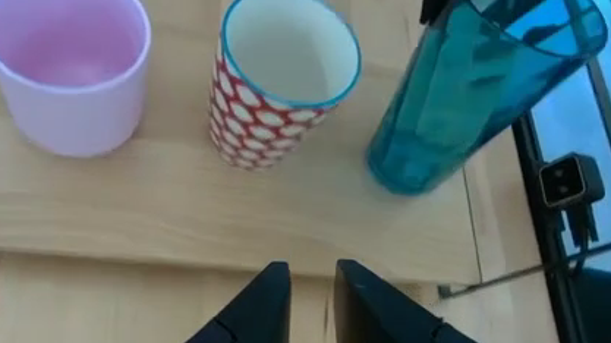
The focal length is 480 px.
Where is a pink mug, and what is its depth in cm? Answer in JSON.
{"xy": [66, 60], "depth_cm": 32.0}
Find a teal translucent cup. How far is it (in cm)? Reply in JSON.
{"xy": [474, 76], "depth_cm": 26.9}
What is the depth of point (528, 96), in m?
0.269
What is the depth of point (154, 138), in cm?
34.1
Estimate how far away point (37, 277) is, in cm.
32.3
